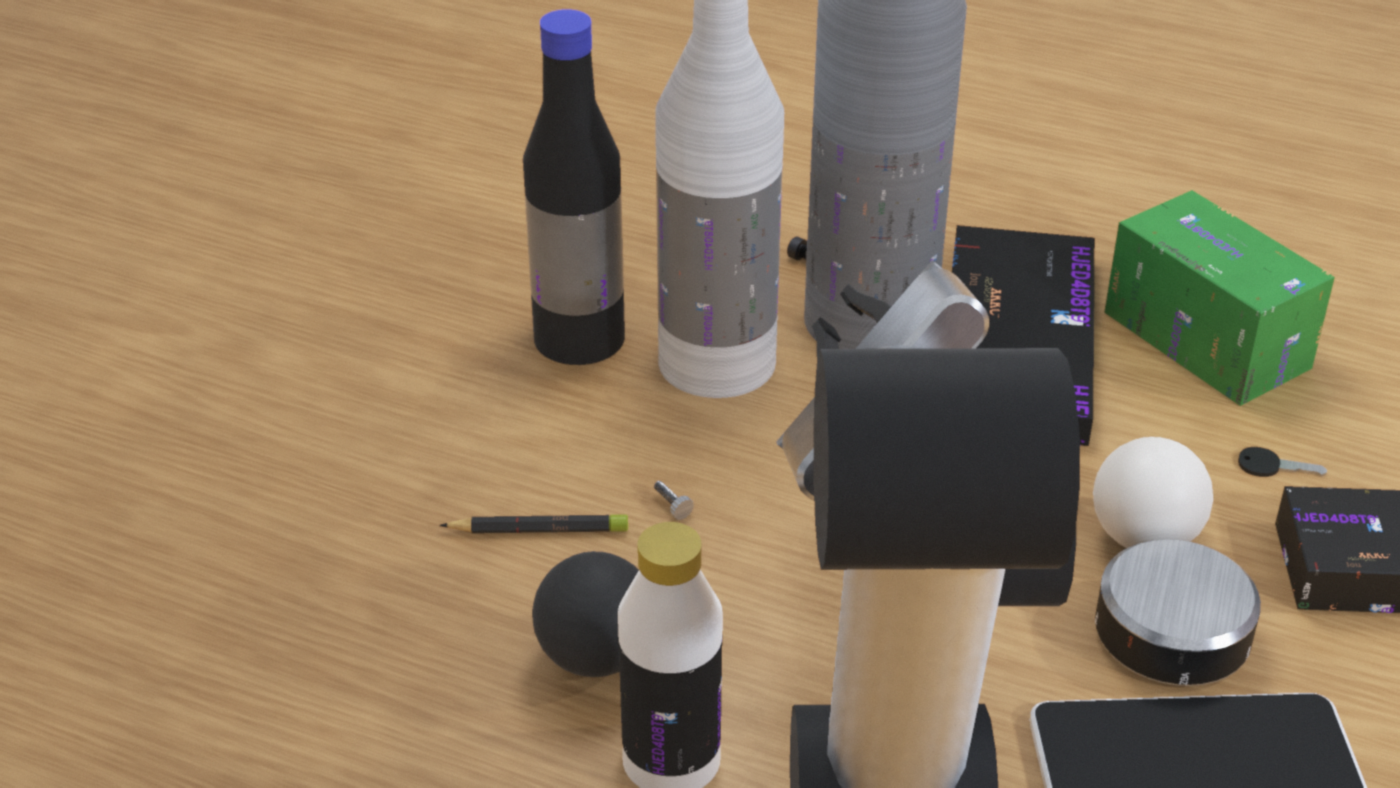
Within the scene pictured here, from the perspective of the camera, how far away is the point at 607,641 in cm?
102.6

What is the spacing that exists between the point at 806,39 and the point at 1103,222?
0.33 meters

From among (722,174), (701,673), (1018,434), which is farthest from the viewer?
(722,174)

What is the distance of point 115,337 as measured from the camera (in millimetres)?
1301

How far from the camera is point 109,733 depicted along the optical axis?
40.71 inches

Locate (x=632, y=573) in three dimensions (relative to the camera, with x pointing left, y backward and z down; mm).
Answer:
(36, -1043, 94)

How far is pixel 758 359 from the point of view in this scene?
1247 mm

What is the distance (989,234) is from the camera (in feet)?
4.45

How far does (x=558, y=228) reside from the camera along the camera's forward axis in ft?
3.98

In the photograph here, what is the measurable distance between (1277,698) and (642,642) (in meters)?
0.35

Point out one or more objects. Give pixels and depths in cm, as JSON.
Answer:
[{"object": "bottle", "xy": [670, 664], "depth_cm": 94.3}, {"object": "key", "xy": [1272, 463], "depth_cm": 120.0}]

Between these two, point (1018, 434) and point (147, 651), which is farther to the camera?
point (147, 651)

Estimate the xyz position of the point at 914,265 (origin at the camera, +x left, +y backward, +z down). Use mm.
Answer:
(-135, -1244, -81)

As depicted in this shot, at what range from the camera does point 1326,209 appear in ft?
4.67

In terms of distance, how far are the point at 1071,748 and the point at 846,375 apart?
1.429 ft

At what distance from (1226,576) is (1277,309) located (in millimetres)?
212

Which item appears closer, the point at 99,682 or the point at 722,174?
the point at 99,682

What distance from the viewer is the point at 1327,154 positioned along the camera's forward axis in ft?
4.86
